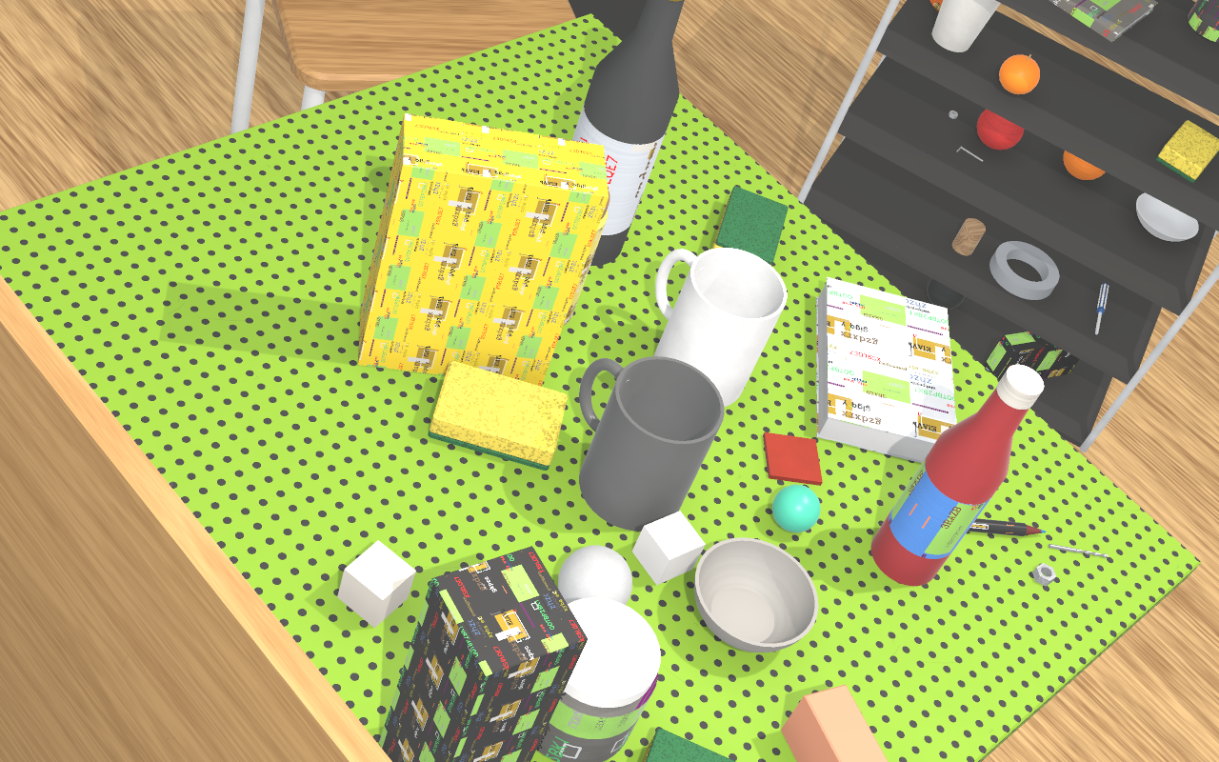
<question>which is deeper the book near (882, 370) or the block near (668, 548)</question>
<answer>Between the book near (882, 370) and the block near (668, 548), the object deeper in the scene is the book.</answer>
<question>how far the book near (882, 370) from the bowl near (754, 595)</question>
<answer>In the real scene, the book near (882, 370) and the bowl near (754, 595) are separated by 0.9ft, point to point.</answer>
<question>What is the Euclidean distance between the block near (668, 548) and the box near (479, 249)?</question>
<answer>The vector from the block near (668, 548) to the box near (479, 249) has a length of 0.9ft.</answer>
